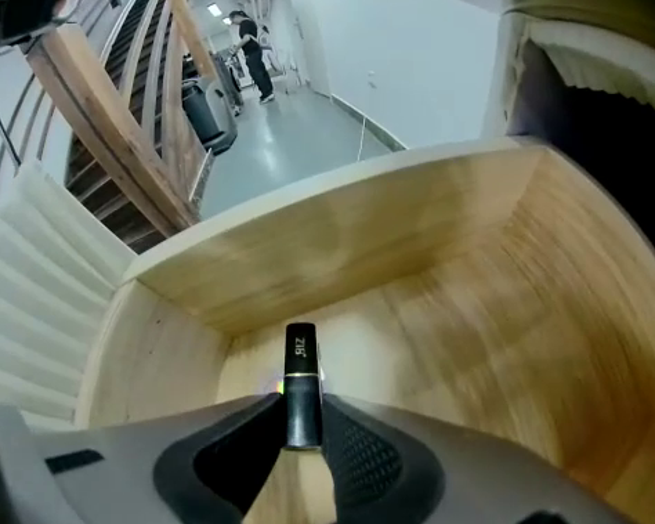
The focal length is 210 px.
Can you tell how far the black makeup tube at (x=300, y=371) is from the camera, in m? 0.101 m
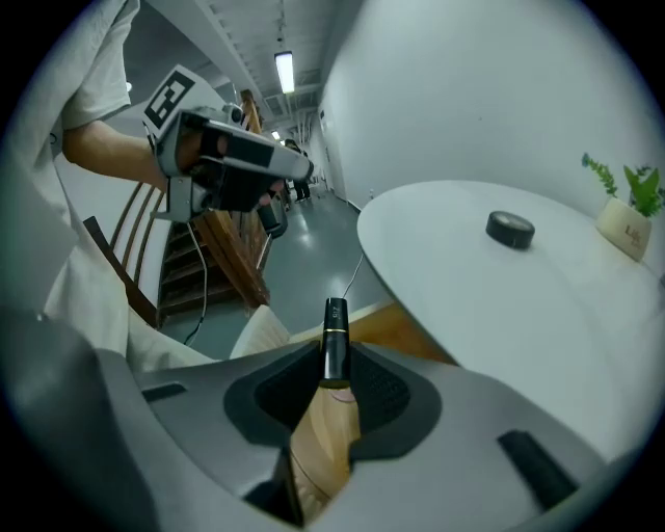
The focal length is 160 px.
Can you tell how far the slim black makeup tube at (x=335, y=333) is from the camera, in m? 0.110 m
